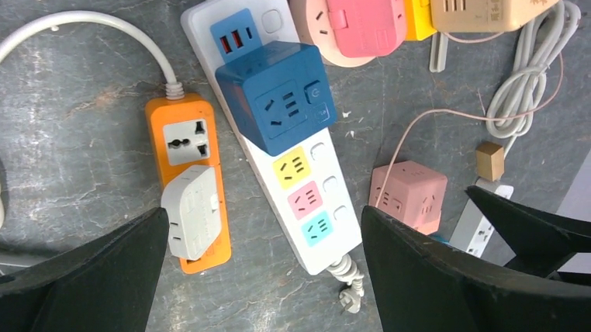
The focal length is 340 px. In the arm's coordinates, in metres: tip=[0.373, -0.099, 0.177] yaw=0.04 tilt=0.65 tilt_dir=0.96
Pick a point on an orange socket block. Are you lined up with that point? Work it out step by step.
Orange socket block: at (167, 112)
Spot straight below the gripper: (192, 137)
Error right in the picture ≈ -0.017 m
Error up in the picture ≈ 0.022 m
Picture right, in the arm's axes = (cos(yaw), sin(yaw)) = (cos(0.04), sin(0.04)) = (0.999, 0.040)
Picture up, in the arm's axes = (-sin(yaw), cos(yaw)) = (-0.040, 0.999)
Move = error right × picture right + error up × picture up = -0.017 × (0.999, 0.040) + 0.022 × (-0.040, 0.999) = (-0.018, 0.021) m
Target = tip + move = (0.373, -0.099) + (-0.018, 0.021) = (0.355, -0.078) m
Distance to move = √((-0.018)² + 0.021²) = 0.028 m
Lined up (within 0.02 m)? 0.028 ≥ 0.02, so no
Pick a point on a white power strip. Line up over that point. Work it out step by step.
White power strip: at (323, 228)
Spot straight below the gripper: (192, 137)
Error right in the picture ≈ 0.132 m
Error up in the picture ≈ -0.120 m
Picture right, in the arm's axes = (cos(yaw), sin(yaw)) = (cos(0.04), sin(0.04)) = (0.999, 0.040)
Picture up, in the arm's axes = (-sin(yaw), cos(yaw)) = (-0.040, 0.999)
Move = error right × picture right + error up × picture up = 0.132 × (0.999, 0.040) + (-0.120) × (-0.040, 0.999) = (0.137, -0.115) m
Target = tip + move = (0.373, -0.099) + (0.137, -0.115) = (0.510, -0.214) m
Distance to move = √(0.137² + (-0.115)²) = 0.179 m
Already lined up (within 0.02 m)? 0.179 ≥ 0.02, so no
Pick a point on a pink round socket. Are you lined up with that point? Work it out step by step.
Pink round socket: at (309, 7)
Spot straight below the gripper: (192, 137)
Error right in the picture ≈ 0.102 m
Error up in the picture ≈ 0.095 m
Picture right, in the arm's axes = (cos(yaw), sin(yaw)) = (cos(0.04), sin(0.04)) = (0.999, 0.040)
Picture up, in the arm's axes = (-sin(yaw), cos(yaw)) = (-0.040, 0.999)
Move = error right × picture right + error up × picture up = 0.102 × (0.999, 0.040) + 0.095 × (-0.040, 0.999) = (0.098, 0.099) m
Target = tip + move = (0.373, -0.099) + (0.098, 0.099) = (0.471, 0.000) m
Distance to move = √(0.098² + 0.099²) = 0.139 m
Lined up (within 0.02 m)? 0.139 ≥ 0.02, so no
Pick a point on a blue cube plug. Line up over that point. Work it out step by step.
Blue cube plug: at (272, 81)
Spot straight below the gripper: (192, 137)
Error right in the picture ≈ 0.041 m
Error up in the picture ≈ 0.047 m
Picture right, in the arm's axes = (cos(yaw), sin(yaw)) = (cos(0.04), sin(0.04)) = (0.999, 0.040)
Picture up, in the arm's axes = (-sin(yaw), cos(yaw)) = (-0.040, 0.999)
Move = error right × picture right + error up × picture up = 0.041 × (0.999, 0.040) + 0.047 × (-0.040, 0.999) = (0.039, 0.049) m
Target = tip + move = (0.373, -0.099) + (0.039, 0.049) = (0.412, -0.050) m
Distance to move = √(0.039² + 0.049²) = 0.063 m
Already lined up (within 0.02 m)? 0.063 ≥ 0.02, so no
